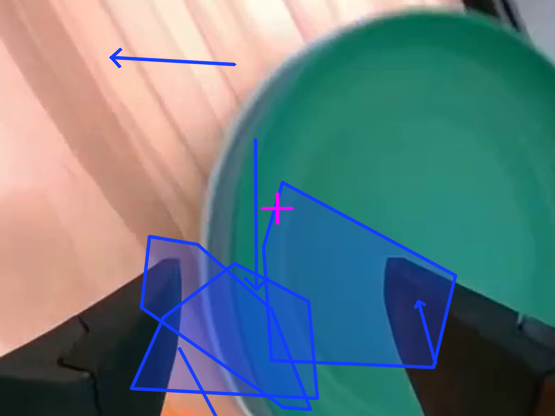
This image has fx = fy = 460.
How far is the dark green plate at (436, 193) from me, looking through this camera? about 25.2 cm
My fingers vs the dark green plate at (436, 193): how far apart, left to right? 9.3 cm right
